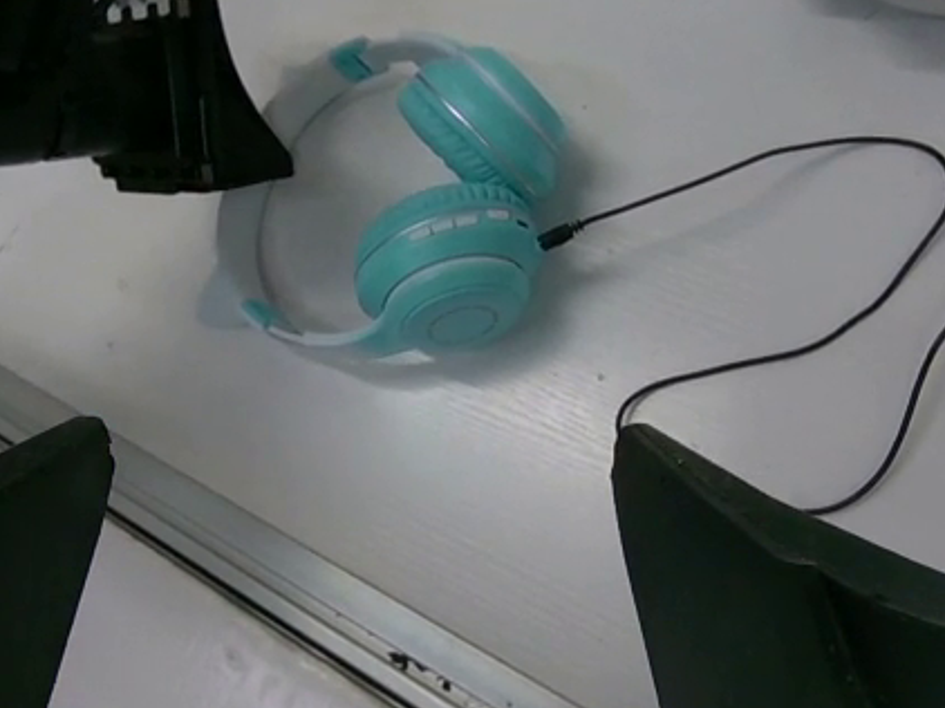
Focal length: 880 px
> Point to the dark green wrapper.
No dark green wrapper in view
> Would moving the gripper 50 centimeters in its pointing direction leave it still before the headphones at pixel (451, 225)? (Y/N)
N
